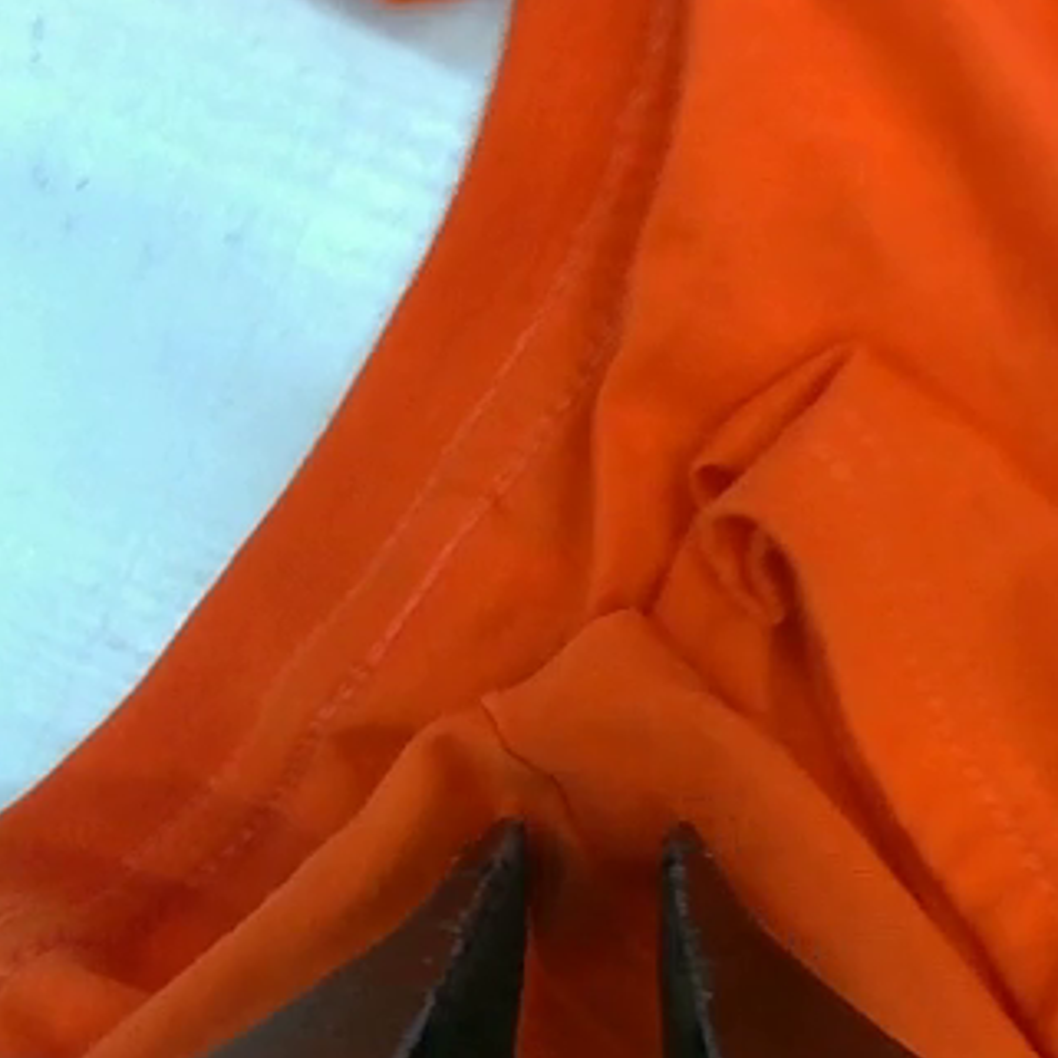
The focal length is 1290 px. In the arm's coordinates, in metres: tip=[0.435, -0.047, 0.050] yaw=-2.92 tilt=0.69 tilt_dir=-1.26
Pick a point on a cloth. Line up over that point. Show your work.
Cloth: pixel (1006, 423)
Spot straight below the gripper: (592, 881)
Gap right in the picture ≈ 0.051 m
Gap up in the picture ≈ 0.058 m
Picture right, in the arm's axes = (cos(yaw), sin(yaw)) = (cos(-2.92), sin(-2.92)) = (-0.976, -0.220)
Picture up, in the arm's axes = (-sin(yaw), cos(yaw)) = (0.220, -0.976)
Move = gap right × picture right + gap up × picture up = 0.051 × (-0.976, -0.220) + 0.058 × (0.220, -0.976) = (-0.037, -0.068) m
Goal = tip + move = (0.435, -0.047) + (-0.037, -0.068) = (0.398, -0.115) m
Distance to move = √((-0.037)² + (-0.068)²) = 0.077 m
Lined up to begin with (within 0.02 m)? 0.077 ≥ 0.02, so no
